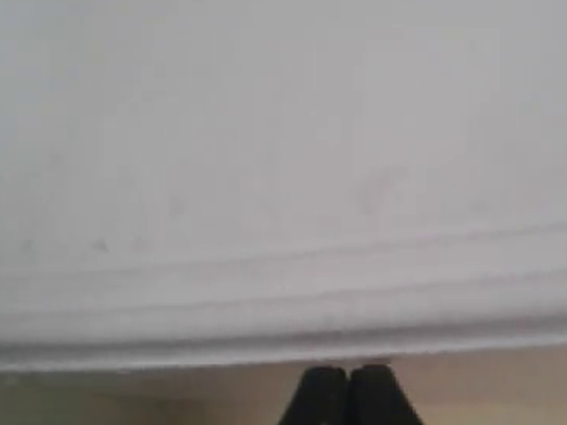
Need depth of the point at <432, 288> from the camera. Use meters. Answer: 0.112 m.
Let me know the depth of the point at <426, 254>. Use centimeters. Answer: 11.4 cm.
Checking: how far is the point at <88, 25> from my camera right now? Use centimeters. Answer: 16.7 cm.
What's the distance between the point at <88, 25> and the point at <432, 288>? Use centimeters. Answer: 9.8 cm.
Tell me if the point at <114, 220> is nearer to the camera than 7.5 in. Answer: Yes.
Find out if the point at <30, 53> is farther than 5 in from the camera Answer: Yes.
